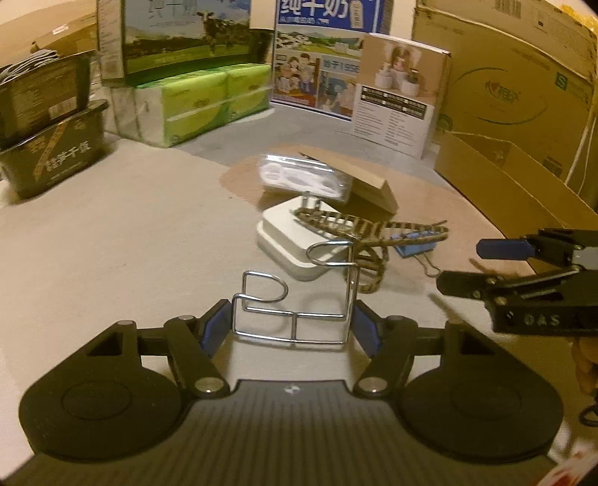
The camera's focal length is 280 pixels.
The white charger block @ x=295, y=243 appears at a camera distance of 0.192 m.
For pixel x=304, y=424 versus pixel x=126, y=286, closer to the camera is pixel x=304, y=424.
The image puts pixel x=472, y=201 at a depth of 0.312 m.
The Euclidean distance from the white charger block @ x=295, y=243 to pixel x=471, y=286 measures 0.127 m.
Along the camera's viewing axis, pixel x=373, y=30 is 0.379 m out.
